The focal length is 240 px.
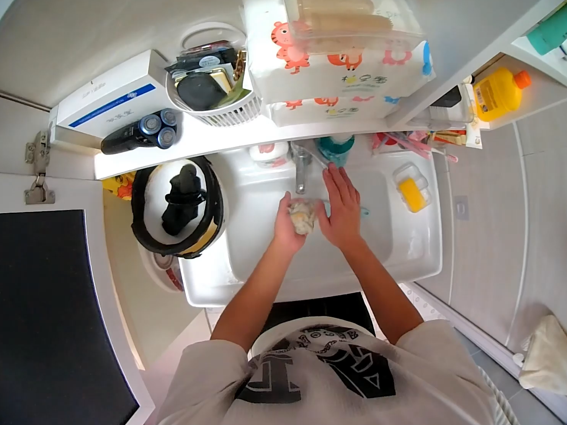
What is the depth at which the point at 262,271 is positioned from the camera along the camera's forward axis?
1.591 ft

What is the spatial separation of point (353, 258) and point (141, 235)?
0.455 meters

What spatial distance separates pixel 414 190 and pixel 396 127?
0.402 m

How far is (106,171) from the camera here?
0.349 meters

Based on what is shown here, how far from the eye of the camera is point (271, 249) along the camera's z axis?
0.514 meters

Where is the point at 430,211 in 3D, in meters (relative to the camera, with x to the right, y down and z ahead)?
(0.442, 0.003, 0.612)

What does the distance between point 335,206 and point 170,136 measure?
1.074ft

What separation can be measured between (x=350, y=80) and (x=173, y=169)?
0.498m

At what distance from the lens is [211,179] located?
510 mm

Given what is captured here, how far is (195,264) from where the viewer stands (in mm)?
671

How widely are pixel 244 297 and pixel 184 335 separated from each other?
2.780 feet

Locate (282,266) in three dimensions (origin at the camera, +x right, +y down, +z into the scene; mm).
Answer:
(-2, 116, 499)

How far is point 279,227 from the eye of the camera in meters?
0.536

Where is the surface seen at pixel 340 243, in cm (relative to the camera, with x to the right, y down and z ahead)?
(11.5, 6.4, 46.4)

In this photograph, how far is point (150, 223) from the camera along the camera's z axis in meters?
0.500

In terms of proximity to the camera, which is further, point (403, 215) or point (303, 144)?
point (403, 215)

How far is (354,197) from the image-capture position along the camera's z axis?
1.563 feet

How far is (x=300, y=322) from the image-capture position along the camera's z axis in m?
0.573

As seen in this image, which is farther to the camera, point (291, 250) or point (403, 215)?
point (403, 215)

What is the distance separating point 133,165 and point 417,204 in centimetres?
71.8
